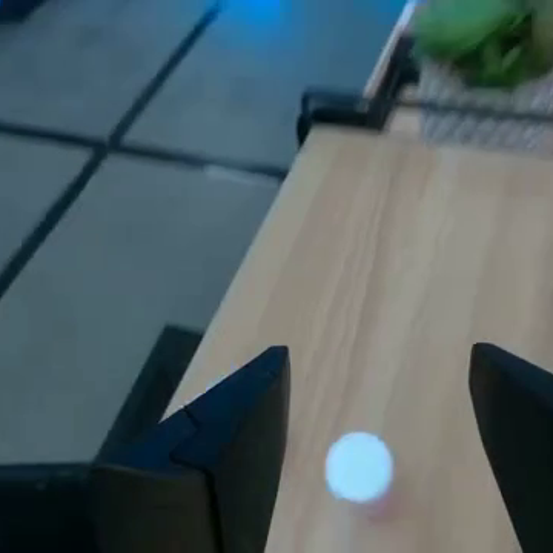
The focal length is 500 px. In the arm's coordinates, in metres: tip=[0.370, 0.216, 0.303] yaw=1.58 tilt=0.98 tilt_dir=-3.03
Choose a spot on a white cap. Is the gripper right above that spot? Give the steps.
White cap: pixel (357, 460)
Going straight down, the gripper lands at: (407, 514)
Offset right in the picture ≈ -0.017 m
Offset up in the picture ≈ 0.009 m
Picture right, in the arm's axes = (cos(yaw), sin(yaw)) = (cos(1.58), sin(1.58)) = (-0.009, 1.000)
Picture up, in the arm's axes = (-sin(yaw), cos(yaw)) = (-1.000, -0.009)
Move = offset right * picture right + offset up * picture up = -0.017 * (-0.009, 1.000) + 0.009 * (-1.000, -0.009) = (-0.009, -0.017) m
Target = tip + move = (0.370, 0.216) + (-0.009, -0.017) = (0.361, 0.199) m
Length of the move = sqrt((-0.009)^2 + (-0.017)^2) = 0.019 m
Lined up (within 0.02 m)? 0.019 < 0.02, so yes
